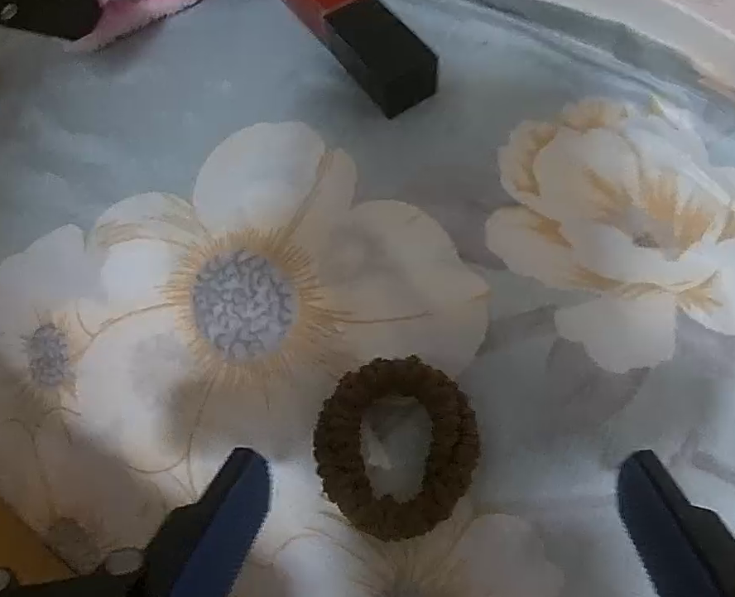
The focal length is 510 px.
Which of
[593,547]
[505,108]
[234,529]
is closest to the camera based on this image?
[234,529]

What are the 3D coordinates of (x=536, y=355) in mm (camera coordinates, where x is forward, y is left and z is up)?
(136, -47, -16)

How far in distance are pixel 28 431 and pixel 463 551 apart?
14.9 cm

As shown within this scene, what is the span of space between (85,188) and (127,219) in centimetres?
2.7

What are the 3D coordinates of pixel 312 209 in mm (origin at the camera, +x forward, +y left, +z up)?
(153, 17, 27)

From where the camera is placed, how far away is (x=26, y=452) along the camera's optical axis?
0.470ft

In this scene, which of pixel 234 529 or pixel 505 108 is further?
pixel 505 108

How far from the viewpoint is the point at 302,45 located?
0.168 meters

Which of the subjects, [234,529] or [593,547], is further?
[593,547]

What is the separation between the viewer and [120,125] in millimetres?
169

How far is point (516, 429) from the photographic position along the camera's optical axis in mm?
131

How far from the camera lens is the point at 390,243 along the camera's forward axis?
14.8cm

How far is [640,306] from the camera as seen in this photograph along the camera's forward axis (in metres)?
0.135

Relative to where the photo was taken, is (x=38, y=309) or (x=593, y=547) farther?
(x=38, y=309)

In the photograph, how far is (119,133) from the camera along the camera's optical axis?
0.168 metres

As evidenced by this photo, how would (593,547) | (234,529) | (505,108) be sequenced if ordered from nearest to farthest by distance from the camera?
(234,529) → (593,547) → (505,108)

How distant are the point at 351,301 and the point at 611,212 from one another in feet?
0.277

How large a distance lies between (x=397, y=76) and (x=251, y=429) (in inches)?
4.42

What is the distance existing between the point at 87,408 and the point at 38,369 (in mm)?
27

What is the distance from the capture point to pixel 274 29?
172 mm

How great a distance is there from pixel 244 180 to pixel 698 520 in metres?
0.153

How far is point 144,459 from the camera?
13.9cm

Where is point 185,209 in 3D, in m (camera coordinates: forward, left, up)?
(0.157, 0.060, 0.029)
